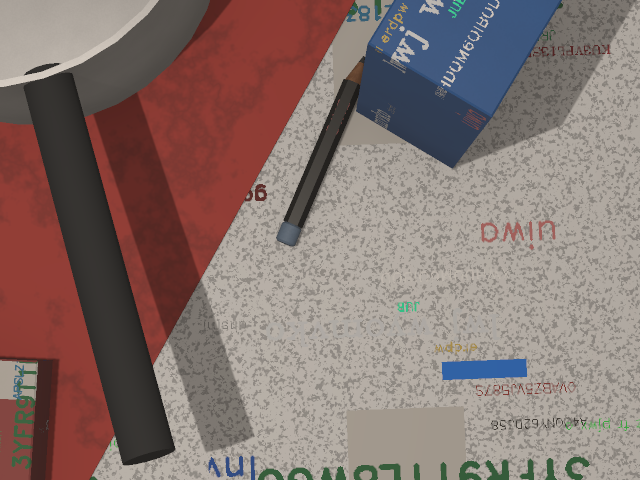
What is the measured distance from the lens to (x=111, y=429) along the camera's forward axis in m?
0.690

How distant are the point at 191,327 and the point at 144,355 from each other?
13.6 cm

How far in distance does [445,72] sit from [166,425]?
179mm

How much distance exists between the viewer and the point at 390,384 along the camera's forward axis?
69.4 cm

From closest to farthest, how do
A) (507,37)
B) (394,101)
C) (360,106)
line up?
(507,37) < (394,101) < (360,106)

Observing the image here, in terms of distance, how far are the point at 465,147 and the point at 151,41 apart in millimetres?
152

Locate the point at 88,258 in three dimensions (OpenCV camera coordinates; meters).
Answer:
(-0.095, 0.008, 0.566)

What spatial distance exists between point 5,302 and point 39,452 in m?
0.079

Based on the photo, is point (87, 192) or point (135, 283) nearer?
point (87, 192)

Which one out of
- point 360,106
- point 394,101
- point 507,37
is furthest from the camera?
point 360,106

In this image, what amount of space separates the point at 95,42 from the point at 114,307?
0.192 m

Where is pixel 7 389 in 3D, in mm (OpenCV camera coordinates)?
(-148, 71, 653)

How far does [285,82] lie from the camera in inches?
27.69

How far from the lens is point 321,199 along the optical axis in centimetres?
70.1

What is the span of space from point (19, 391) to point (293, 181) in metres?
0.171

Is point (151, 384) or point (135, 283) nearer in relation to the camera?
point (151, 384)

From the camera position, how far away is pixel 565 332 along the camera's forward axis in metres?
0.696

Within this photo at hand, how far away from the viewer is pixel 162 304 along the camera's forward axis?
69.5cm

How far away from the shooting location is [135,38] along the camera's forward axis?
1.992 feet

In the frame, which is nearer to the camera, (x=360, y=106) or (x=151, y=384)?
(x=151, y=384)

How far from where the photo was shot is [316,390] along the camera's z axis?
2.275 feet

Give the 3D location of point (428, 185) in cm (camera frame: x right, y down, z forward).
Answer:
(5.5, -2.8, 70.2)

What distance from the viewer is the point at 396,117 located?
657 millimetres
